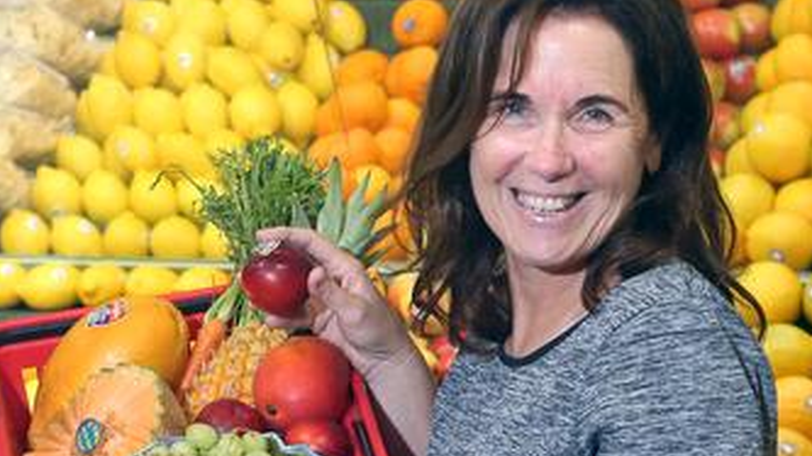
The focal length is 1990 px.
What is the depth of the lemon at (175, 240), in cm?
460.5
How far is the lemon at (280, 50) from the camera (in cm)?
468.4
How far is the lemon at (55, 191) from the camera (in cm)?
470.7
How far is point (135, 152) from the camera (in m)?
4.680
